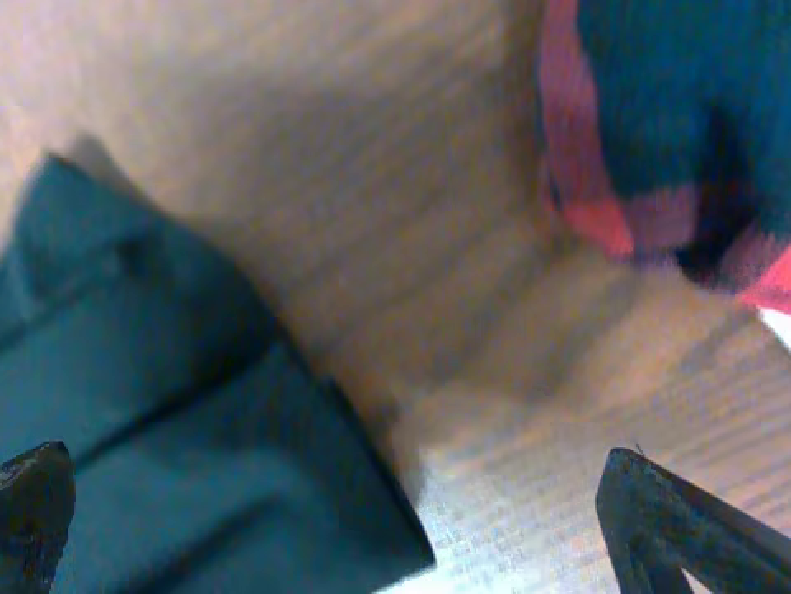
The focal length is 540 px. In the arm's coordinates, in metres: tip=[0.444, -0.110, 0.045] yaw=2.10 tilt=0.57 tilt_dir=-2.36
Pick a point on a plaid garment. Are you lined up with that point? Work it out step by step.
Plaid garment: at (704, 91)
Where the gripper would land: (365, 445)
Offset right in the picture ~ 0.067 m
Offset up in the picture ~ 0.071 m
Picture right, in the arm's axes = (cos(yaw), sin(yaw)) = (cos(2.10), sin(2.10)) = (-0.505, 0.863)
Picture up, in the arm's axes = (-sin(yaw), cos(yaw)) = (-0.863, -0.505)
Move = offset right * picture right + offset up * picture up = 0.067 * (-0.505, 0.863) + 0.071 * (-0.863, -0.505) = (-0.095, 0.022) m
New position = tip + move = (0.444, -0.110) + (-0.095, 0.022) = (0.349, -0.088) m
Distance to move = sqrt((-0.095)**2 + 0.022**2) = 0.098 m
Lined up (within 0.02 m)? 0.098 >= 0.02, so no
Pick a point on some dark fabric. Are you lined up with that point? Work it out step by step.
Dark fabric: at (114, 352)
Where the gripper would land: (365, 445)
Offset right in the picture ~ -0.075 m
Offset up in the picture ~ 0.025 m
Picture right, in the arm's axes = (cos(yaw), sin(yaw)) = (cos(2.10), sin(2.10)) = (-0.505, 0.863)
Picture up, in the arm's axes = (-sin(yaw), cos(yaw)) = (-0.863, -0.505)
Move = offset right * picture right + offset up * picture up = -0.075 * (-0.505, 0.863) + 0.025 * (-0.863, -0.505) = (0.016, -0.077) m
New position = tip + move = (0.444, -0.110) + (0.016, -0.077) = (0.460, -0.187) m
Distance to move = sqrt(0.016**2 + (-0.077)**2) = 0.079 m
Lined up (within 0.02 m)? 0.079 >= 0.02, so no
